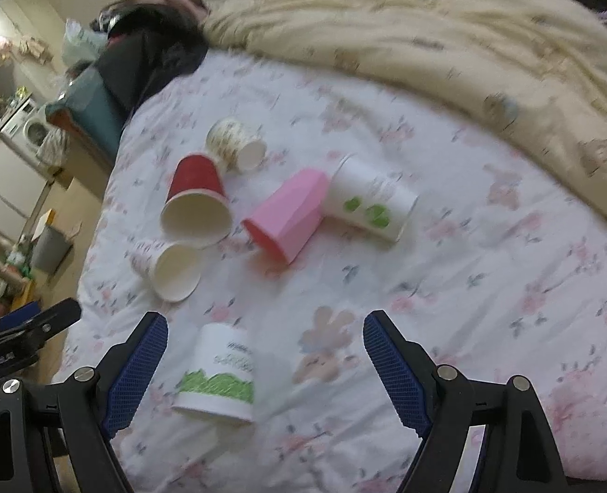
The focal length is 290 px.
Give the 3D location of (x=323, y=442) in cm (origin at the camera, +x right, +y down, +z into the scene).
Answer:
(2.2, 16.4, 20.1)

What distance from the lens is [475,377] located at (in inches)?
7.57

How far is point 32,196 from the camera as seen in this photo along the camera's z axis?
1705mm

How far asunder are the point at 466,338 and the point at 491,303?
0.042 metres

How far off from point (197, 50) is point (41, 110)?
2.474 metres

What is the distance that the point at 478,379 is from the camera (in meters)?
0.190

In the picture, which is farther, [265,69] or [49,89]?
[49,89]

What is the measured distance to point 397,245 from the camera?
287 mm

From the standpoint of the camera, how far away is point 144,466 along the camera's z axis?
0.200 metres

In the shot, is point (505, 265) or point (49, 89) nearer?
point (505, 265)

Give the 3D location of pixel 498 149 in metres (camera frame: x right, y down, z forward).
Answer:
(0.255, -0.119, 0.291)

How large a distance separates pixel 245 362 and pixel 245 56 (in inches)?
29.70

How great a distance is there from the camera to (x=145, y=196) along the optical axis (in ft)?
1.432

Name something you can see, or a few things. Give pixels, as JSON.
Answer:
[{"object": "green leaf band", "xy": [221, 376]}]

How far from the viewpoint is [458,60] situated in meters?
0.313

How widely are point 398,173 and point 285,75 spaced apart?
365 mm

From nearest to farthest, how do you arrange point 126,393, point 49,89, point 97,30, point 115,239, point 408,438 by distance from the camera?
point 126,393, point 408,438, point 115,239, point 97,30, point 49,89

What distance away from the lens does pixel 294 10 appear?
56.6cm
